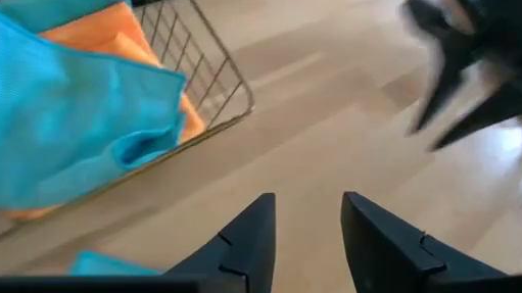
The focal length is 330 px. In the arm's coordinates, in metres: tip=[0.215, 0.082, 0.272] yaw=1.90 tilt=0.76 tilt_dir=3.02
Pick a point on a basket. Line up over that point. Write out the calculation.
Basket: pixel (186, 44)
Where the gripper would land: (183, 247)
Offset right in the image ~ -0.019 m
Offset up in the image ~ 0.248 m
Image right, in the arm's axes = (cos(yaw), sin(yaw)) = (cos(1.90), sin(1.90)) = (-0.323, 0.946)
Image up, in the arm's axes = (-sin(yaw), cos(yaw)) = (-0.946, -0.323)
Move = offset right * image right + offset up * image up = -0.019 * (-0.323, 0.946) + 0.248 * (-0.946, -0.323) = (-0.228, -0.098) m
Goal = tip + move = (0.215, 0.082) + (-0.228, -0.098) = (-0.013, -0.016) m
Distance to move = sqrt((-0.228)**2 + (-0.098)**2) = 0.248 m
Lined up to begin with (within 0.02 m)? 0.248 >= 0.02, so no
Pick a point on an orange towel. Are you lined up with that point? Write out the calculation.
Orange towel: pixel (106, 33)
Where the gripper would land: (183, 247)
Offset right in the image ~ -0.099 m
Offset up in the image ~ 0.195 m
Image right, in the arm's axes = (cos(yaw), sin(yaw)) = (cos(1.90), sin(1.90)) = (-0.323, 0.946)
Image up, in the arm's axes = (-sin(yaw), cos(yaw)) = (-0.946, -0.323)
Move = offset right * image right + offset up * image up = -0.099 * (-0.323, 0.946) + 0.195 * (-0.946, -0.323) = (-0.152, -0.157) m
Goal = tip + move = (0.215, 0.082) + (-0.152, -0.157) = (0.063, -0.075) m
Distance to move = sqrt((-0.152)**2 + (-0.157)**2) = 0.219 m
Lined up (within 0.02 m)? 0.219 >= 0.02, so no
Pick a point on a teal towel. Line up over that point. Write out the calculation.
Teal towel: pixel (41, 12)
Where the gripper would land: (183, 247)
Offset right in the image ~ -0.153 m
Offset up in the image ~ 0.197 m
Image right, in the arm's axes = (cos(yaw), sin(yaw)) = (cos(1.90), sin(1.90)) = (-0.323, 0.946)
Image up, in the arm's axes = (-sin(yaw), cos(yaw)) = (-0.946, -0.323)
Move = offset right * image right + offset up * image up = -0.153 * (-0.323, 0.946) + 0.197 * (-0.946, -0.323) = (-0.137, -0.208) m
Goal = tip + move = (0.215, 0.082) + (-0.137, -0.208) = (0.078, -0.126) m
Distance to move = sqrt((-0.137)**2 + (-0.208)**2) = 0.249 m
Lined up to begin with (within 0.02 m)? 0.249 >= 0.02, so no
